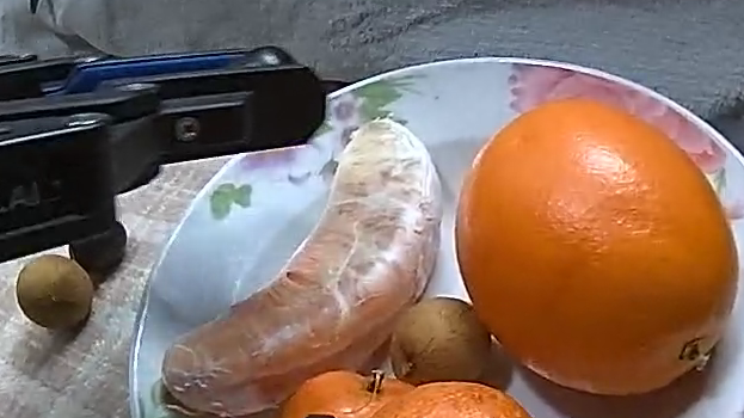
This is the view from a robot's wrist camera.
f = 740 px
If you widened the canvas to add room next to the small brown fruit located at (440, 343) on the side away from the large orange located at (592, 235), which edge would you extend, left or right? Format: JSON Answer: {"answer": "left"}
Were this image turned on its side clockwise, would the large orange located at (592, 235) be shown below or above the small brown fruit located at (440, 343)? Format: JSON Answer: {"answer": "below"}
